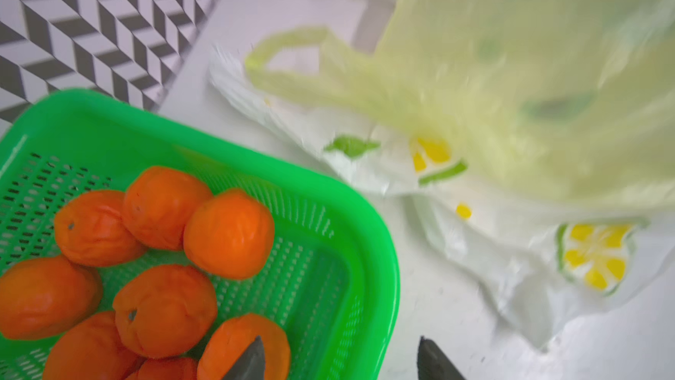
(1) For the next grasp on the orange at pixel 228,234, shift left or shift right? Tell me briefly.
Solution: Left, judging by the image.
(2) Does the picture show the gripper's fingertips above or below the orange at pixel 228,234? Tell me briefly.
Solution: The gripper's fingertips appear below the orange at pixel 228,234 in the picture.
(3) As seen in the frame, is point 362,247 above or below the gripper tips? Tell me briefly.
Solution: Point 362,247 appears above the gripper tips in the frame.
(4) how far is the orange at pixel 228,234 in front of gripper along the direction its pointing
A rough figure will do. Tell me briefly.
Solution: Approx. 0.10 m.
